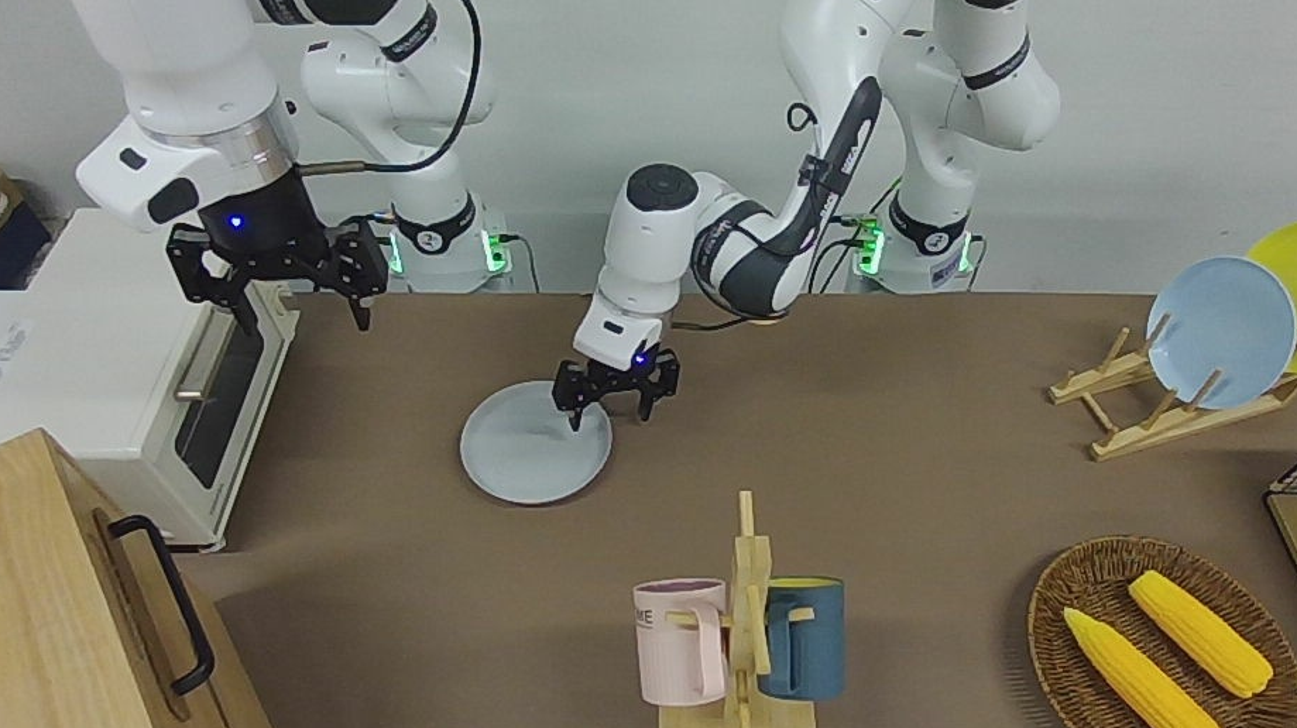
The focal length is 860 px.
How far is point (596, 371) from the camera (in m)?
0.993
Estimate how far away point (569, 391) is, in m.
0.997
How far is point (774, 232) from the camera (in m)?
0.866
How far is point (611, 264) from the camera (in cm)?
87.4
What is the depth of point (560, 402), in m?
1.009
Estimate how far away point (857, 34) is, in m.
0.816
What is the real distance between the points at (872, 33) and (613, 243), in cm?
31.8
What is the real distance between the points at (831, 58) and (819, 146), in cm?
7.9
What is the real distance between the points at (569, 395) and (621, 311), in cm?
14.8
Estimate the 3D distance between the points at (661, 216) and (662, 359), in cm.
24.2
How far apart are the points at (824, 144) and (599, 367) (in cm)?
34.5
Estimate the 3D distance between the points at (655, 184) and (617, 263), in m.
0.087
